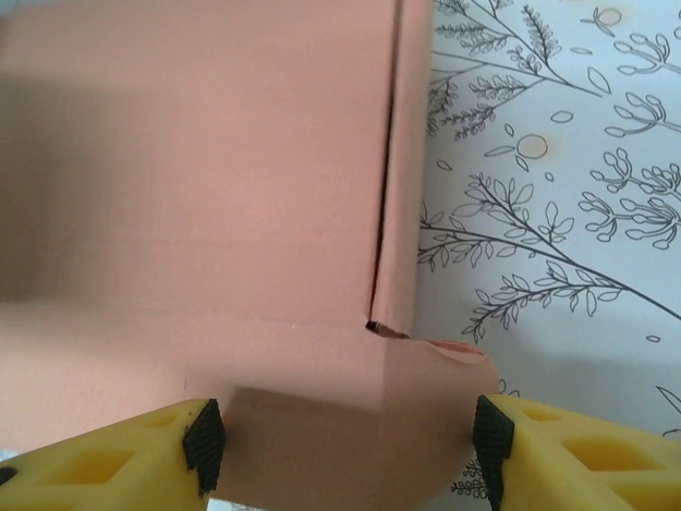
How far off is the surface at column 311, row 490 from the surface at column 656, row 32? (in mm) Answer in a sentence. -> In the real scene, the surface at column 656, row 32 and the surface at column 311, row 490 are separated by 168 mm, point to point.
ok so the surface at column 656, row 32 and the surface at column 311, row 490, which one is further away from the camera in this shot
Answer in a sentence. -> Of the surface at column 656, row 32 and the surface at column 311, row 490, the more distant from the viewpoint is the surface at column 656, row 32.
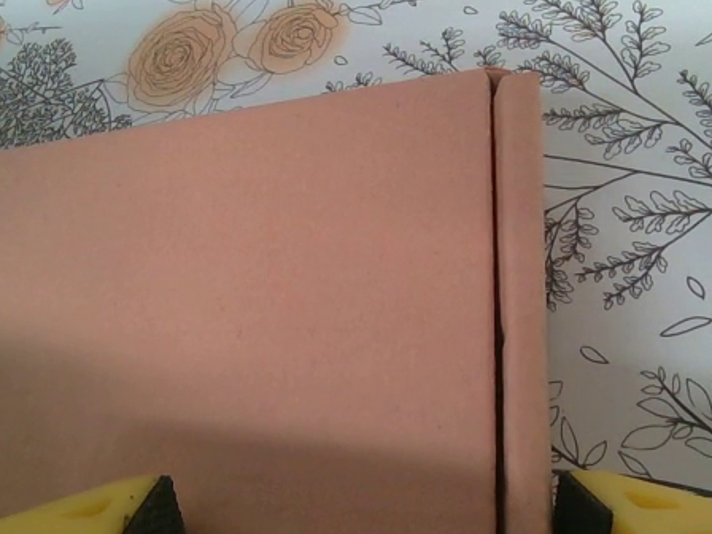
How far off is the surface at column 687, row 406 from the surface at column 274, row 110? (in mm) Answer in a sentence. -> In the real scene, the surface at column 274, row 110 and the surface at column 687, row 406 are separated by 95 mm, point to point.
ok so the surface at column 119, row 102 and the surface at column 102, row 423, which one is further away from the camera in this shot
Answer in a sentence. -> Of the surface at column 119, row 102 and the surface at column 102, row 423, the more distant from the viewpoint is the surface at column 119, row 102.
